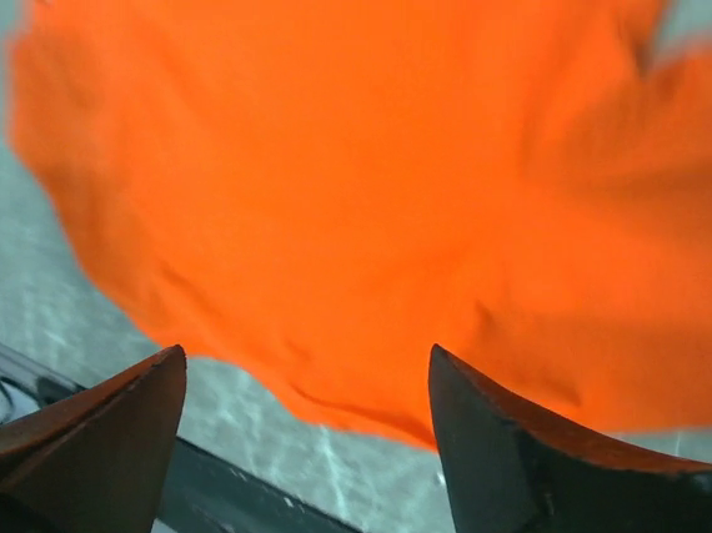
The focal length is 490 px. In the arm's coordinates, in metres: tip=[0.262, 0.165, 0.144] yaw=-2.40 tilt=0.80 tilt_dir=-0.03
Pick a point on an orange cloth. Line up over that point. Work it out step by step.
Orange cloth: at (314, 190)
Going straight down, the gripper lands at: (472, 258)
Offset right in the image: about -0.102 m
Offset up in the image: about 0.027 m
Image right, in the arm's axes = (cos(yaw), sin(yaw)) = (cos(-2.40), sin(-2.40)) = (-0.737, -0.675)
Image up, in the arm's axes = (-sin(yaw), cos(yaw)) = (0.675, -0.737)
Move = offset right * image right + offset up * image up = -0.102 * (-0.737, -0.675) + 0.027 * (0.675, -0.737) = (0.093, 0.049) m
New position = tip + move = (0.262, 0.165) + (0.093, 0.049) = (0.355, 0.214) m
Length of the move = sqrt(0.093^2 + 0.049^2) = 0.105 m
Lined up to begin with (within 0.02 m)? 0.105 >= 0.02, so no
